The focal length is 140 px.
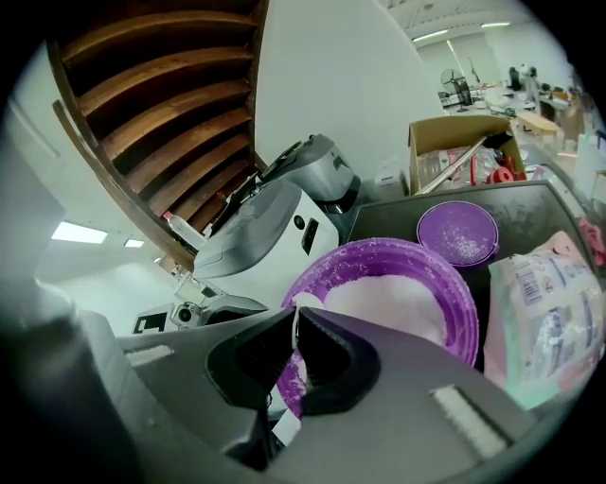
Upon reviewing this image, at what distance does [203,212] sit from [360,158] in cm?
159.2

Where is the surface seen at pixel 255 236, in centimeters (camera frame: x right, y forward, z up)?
(-12.2, 37.7, 0.0)

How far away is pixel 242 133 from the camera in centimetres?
124.7

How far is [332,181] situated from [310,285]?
832mm

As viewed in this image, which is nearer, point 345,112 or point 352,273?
point 352,273

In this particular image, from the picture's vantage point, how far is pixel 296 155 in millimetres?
791

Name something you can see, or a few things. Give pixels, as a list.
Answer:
- purple lid [457,234]
- detergent bag [549,302]

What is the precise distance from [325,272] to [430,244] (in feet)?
0.73

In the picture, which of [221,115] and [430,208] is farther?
[221,115]

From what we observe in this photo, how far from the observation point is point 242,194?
17.12 inches

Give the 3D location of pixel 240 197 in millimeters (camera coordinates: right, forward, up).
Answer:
(-195, 434, 129)

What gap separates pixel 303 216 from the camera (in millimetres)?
509

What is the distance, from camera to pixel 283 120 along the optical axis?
1.05 m

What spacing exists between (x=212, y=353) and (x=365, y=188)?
1.31 metres

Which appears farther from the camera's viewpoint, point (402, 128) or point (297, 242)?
point (402, 128)

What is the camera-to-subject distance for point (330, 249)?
1.901ft

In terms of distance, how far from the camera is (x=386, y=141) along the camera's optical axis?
87.9 cm

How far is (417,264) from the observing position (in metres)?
0.11
